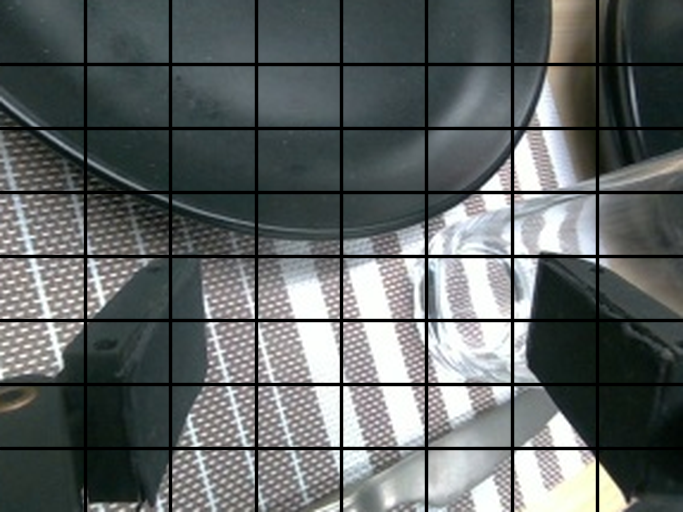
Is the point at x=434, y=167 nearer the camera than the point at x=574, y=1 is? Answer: yes
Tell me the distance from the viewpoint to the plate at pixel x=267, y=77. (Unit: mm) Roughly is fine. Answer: 152
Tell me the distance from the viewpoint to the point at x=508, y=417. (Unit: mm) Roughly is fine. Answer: 189
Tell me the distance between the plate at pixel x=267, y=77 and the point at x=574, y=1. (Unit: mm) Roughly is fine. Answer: 182
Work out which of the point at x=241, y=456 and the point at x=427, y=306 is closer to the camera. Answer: point at x=241, y=456
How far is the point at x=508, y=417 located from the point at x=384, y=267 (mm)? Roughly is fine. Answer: 73
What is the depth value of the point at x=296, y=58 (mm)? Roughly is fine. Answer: 158
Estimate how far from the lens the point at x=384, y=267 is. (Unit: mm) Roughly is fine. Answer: 173
